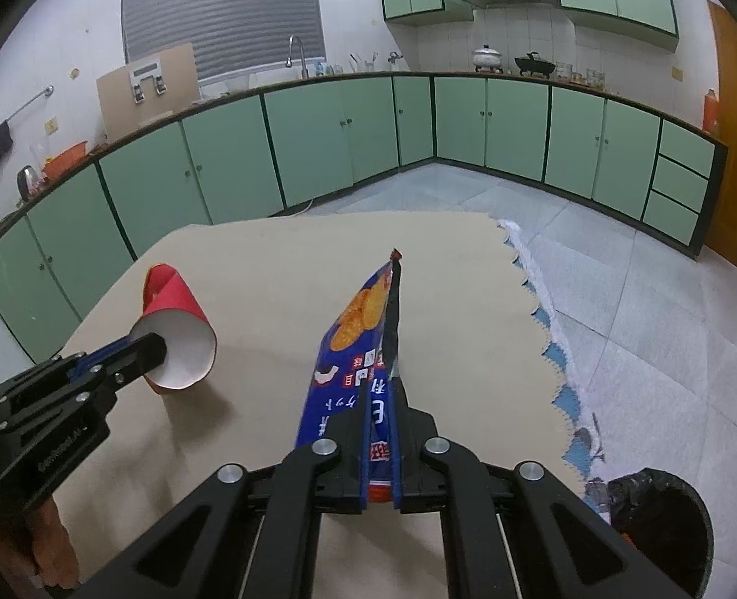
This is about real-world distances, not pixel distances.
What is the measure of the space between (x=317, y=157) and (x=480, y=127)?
1.21 meters

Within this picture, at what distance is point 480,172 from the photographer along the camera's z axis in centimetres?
209.9

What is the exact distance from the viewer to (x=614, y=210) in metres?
1.41

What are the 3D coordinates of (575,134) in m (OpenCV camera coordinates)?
(1.272, -1.048, 1.371)

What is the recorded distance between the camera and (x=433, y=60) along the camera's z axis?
2.25 metres

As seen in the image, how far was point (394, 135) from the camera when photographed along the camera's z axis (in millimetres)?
1958

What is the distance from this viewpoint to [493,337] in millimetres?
201

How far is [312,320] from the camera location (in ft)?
0.80

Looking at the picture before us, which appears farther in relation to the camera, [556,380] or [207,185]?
[207,185]

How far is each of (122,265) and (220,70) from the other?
4.463 feet

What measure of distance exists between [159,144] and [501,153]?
2128mm

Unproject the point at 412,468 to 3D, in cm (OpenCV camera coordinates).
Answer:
(1.1, 4.4, 7.1)

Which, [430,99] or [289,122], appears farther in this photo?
[430,99]

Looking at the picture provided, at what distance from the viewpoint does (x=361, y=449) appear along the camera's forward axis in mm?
79

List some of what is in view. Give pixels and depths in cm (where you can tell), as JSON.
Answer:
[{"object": "beige mat", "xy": [279, 278], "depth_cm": 29.8}, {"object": "blue snack bag", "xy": [358, 327], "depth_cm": 15.3}, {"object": "black-lined trash bin", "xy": [661, 521]}]

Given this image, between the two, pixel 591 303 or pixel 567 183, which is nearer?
pixel 591 303

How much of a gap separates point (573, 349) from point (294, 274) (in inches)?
34.58

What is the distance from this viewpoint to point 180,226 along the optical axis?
132.4cm
